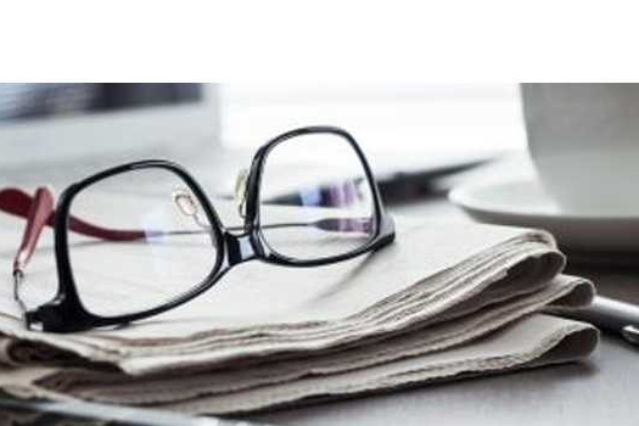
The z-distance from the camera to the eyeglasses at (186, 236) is 0.67 metres.
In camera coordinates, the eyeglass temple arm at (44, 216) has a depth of 0.74 metres.
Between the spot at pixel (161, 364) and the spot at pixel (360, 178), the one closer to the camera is the spot at pixel (161, 364).
